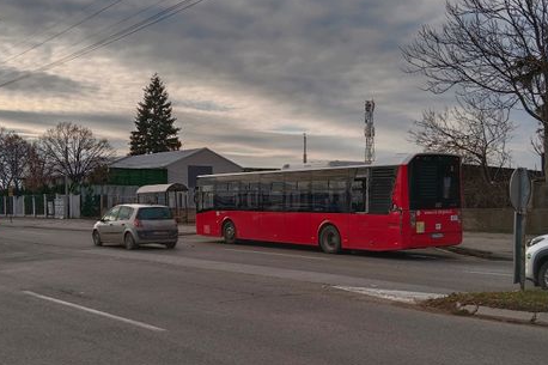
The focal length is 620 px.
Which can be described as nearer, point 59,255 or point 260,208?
point 59,255

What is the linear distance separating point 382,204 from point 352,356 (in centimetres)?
1194

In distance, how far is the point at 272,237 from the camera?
22218 mm

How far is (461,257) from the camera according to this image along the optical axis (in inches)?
759

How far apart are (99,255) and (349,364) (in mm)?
13905

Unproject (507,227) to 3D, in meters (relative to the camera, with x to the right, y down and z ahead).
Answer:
(9.91, 1.95, 26.39)

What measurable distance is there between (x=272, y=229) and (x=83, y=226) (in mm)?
23516

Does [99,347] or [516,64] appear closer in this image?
[99,347]

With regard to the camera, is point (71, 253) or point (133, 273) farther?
point (71, 253)

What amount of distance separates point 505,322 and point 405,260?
9.68m

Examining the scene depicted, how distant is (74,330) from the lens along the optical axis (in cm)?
784

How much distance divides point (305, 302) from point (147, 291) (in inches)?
120

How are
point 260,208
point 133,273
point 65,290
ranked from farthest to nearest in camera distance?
point 260,208 → point 133,273 → point 65,290

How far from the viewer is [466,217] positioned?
90.9ft

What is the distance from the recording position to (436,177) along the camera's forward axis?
1834 centimetres

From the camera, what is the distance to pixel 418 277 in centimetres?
1361

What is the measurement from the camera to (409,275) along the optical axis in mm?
13829

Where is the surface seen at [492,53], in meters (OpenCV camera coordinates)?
(8.93, -5.27, 25.85)

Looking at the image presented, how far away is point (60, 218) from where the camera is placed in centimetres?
5627

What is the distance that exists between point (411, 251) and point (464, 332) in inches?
538

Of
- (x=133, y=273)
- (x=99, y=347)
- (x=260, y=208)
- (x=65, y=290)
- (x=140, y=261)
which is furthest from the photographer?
(x=260, y=208)

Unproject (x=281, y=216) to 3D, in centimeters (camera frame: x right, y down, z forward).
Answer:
(27, 119, 2177)

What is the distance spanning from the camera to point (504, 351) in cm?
677
